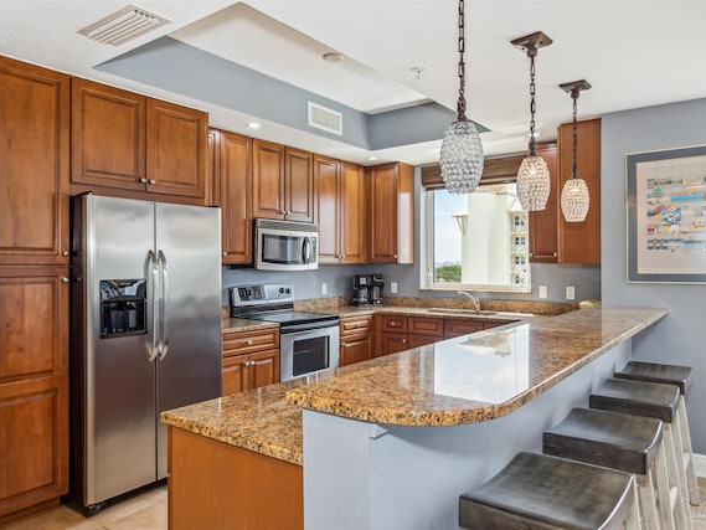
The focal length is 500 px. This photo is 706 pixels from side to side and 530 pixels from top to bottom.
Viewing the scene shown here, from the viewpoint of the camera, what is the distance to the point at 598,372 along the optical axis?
2.78 m

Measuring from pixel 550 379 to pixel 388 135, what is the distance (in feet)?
11.2

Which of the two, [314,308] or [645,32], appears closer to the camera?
[645,32]

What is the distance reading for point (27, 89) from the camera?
254cm

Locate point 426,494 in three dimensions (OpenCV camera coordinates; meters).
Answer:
(0.19, 0.58, 1.28)

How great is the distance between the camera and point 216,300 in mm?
3192

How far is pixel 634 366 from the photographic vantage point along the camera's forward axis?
302cm

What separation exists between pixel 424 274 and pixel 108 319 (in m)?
3.31

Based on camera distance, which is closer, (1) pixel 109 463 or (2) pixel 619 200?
(1) pixel 109 463

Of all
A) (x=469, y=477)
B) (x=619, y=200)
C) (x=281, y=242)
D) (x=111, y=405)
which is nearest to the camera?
(x=469, y=477)

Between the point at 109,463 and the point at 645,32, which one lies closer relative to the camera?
the point at 645,32

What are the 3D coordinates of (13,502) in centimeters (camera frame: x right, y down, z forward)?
(-168, 117, 250)

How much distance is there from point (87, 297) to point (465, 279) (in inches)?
139

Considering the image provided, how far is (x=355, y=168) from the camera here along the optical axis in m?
5.07

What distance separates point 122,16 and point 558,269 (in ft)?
12.3

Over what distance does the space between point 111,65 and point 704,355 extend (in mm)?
3923

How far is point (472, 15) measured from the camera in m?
2.07

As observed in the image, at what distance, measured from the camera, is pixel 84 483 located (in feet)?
8.62

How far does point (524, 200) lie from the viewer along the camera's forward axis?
2.66m

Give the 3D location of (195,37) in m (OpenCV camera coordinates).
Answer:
(-0.93, -1.33, 2.97)

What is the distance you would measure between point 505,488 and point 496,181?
3731mm

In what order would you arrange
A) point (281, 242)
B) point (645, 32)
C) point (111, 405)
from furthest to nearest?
point (281, 242), point (111, 405), point (645, 32)

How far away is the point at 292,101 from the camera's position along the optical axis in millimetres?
3748
